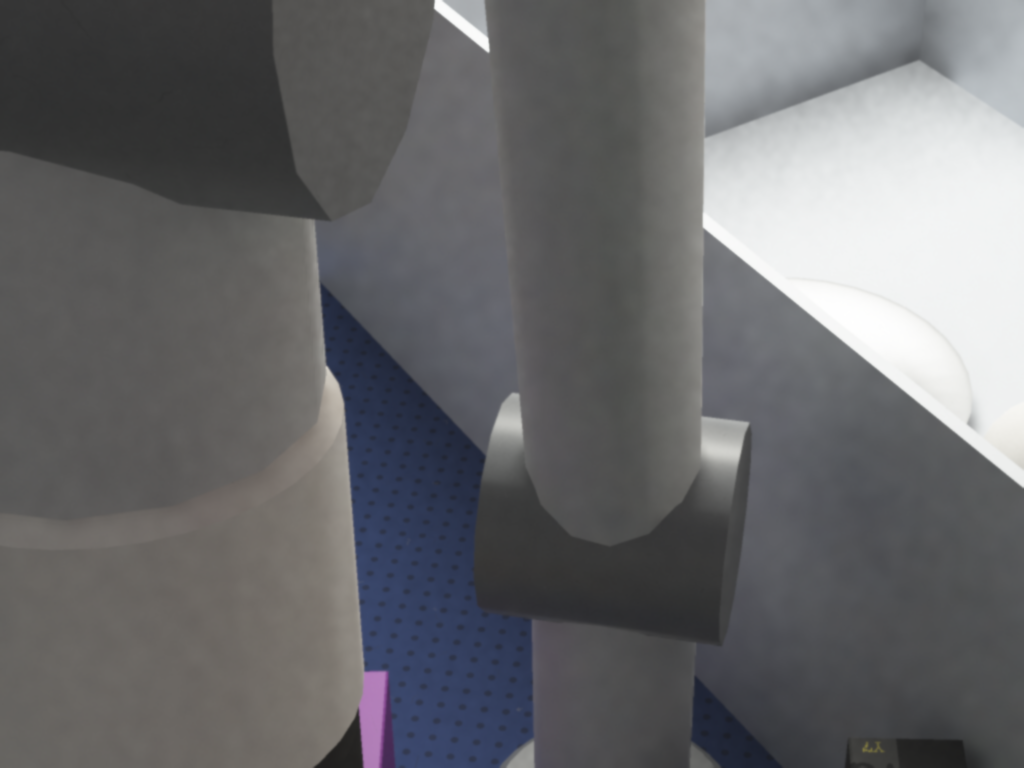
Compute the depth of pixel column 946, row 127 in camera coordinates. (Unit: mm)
1233

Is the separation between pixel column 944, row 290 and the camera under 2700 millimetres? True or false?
true

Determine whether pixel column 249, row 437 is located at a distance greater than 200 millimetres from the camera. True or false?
true

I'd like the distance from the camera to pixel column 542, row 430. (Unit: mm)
662

